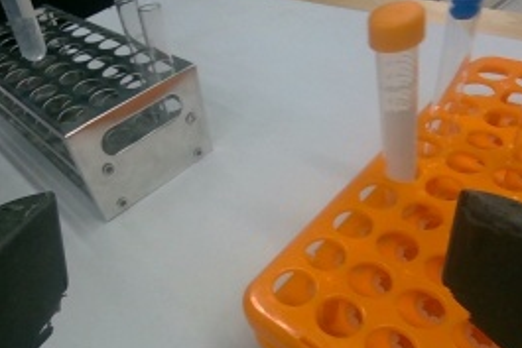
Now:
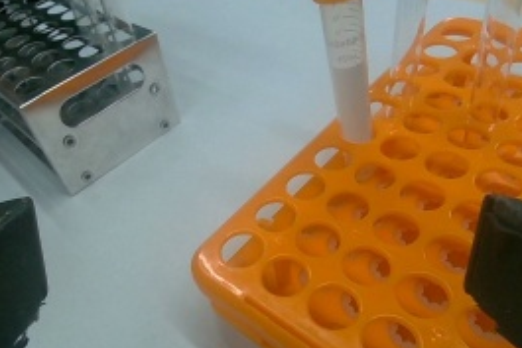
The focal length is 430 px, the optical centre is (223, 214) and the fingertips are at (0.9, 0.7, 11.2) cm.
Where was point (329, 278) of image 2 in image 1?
[385, 320]
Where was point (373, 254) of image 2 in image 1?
[423, 295]
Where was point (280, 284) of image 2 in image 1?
[327, 321]
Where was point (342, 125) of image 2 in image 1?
[387, 163]
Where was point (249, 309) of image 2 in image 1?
out of view
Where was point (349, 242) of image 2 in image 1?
[402, 284]
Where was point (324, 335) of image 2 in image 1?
out of view
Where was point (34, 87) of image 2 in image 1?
[77, 116]
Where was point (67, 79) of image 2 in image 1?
[110, 109]
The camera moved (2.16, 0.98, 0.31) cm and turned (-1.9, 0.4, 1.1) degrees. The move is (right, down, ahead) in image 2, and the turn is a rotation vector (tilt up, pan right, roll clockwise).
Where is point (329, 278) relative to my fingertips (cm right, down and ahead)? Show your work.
In image 1: (385, 320)
Lens distortion: small
Without the rotation = (385, 320) rotated by (1.9, -0.4, -1.1) degrees = (382, 302)
Shift in x = 382 - 329 = 53 px
Pixels from centre = 382 - 223 = 159 px
Depth = (focal length × move right - pixels from centre × move ahead) / shift = (430 × 2.16 - 159 × 0.31) / 53 = (928.8 - 49.29) / 53 = 879.51 / 53 = 16.6 cm
Right of the camera = (x - centre x) × depth / focal length = (329 - 223) × 16.6 / 430 = 4.1 cm
Down from the camera = (y - centre y) × depth / focal length = (278 - 214) × 16.6 / 430 = 2.5 cm
From the fingertips = (right, down, depth) - fingertips = (4.1, 2.5, 16.6) - (0.9, 0.7, 11.2) = (3.2, 1.8, 5.4) cm
Between the fingers? no
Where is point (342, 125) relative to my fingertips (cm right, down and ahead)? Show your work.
In image 1: (387, 163)
Lens distortion: small
Without the rotation = (387, 163) rotated by (1.9, -0.4, -1.1) degrees = (383, 146)
Shift in x = 383 - 342 = 41 px
Pixels from centre = 383 - 223 = 160 px
Depth = (focal length × move right - pixels from centre × move ahead) / shift = (430 × 2.16 - 160 × 0.31) / 41 = (928.8 - 49.6) / 41 = 879.2 / 41 = 21.4 cm
Right of the camera = (x - centre x) × depth / focal length = (342 - 223) × 21.4 / 430 = 5.9 cm
Down from the camera = (y - centre y) × depth / focal length = (125 - 214) × 21.4 / 430 = -4.4 cm
From the fingertips = (right, down, depth) - fingertips = (5.9, -4.4, 21.4) - (0.9, 0.7, 11.2) = (5.0, -5.1, 10.2) cm
Between the fingers? no
